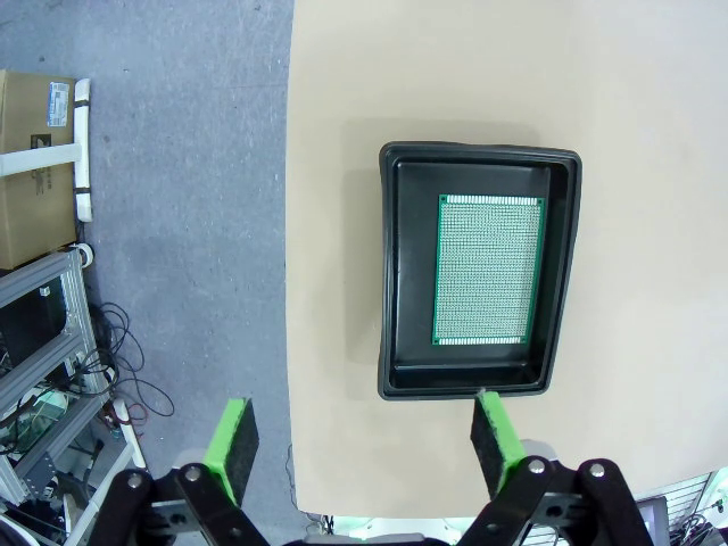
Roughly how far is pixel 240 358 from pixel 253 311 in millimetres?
194

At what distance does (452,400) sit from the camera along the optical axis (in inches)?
13.62

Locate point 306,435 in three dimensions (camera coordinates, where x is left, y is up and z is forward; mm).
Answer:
(54, -146, 364)

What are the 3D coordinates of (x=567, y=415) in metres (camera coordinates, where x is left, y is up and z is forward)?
(-0.197, -0.133, 0.352)

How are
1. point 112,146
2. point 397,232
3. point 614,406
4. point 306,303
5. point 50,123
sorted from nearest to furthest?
point 397,232 → point 306,303 → point 614,406 → point 50,123 → point 112,146

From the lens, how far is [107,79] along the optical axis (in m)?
1.048

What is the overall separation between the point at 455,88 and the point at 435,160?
0.055 meters

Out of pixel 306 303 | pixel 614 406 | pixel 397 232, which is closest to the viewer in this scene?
pixel 397 232

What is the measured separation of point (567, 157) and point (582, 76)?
7.6cm

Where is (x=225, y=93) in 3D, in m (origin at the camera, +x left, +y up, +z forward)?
(0.403, 0.539, 1.071)

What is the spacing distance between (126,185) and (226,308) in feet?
1.750

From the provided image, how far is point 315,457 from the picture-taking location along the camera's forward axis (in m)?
0.374

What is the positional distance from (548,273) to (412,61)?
18.3 cm

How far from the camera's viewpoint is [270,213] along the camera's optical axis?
1.184m

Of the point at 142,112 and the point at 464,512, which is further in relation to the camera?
the point at 142,112

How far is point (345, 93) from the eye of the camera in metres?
0.265

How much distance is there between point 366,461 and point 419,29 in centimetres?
37.4

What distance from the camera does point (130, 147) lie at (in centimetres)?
112.7

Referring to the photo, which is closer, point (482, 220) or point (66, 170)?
point (482, 220)

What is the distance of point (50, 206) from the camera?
105.0 cm

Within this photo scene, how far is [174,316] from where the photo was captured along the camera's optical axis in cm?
131.4

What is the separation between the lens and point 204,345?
52.93 inches
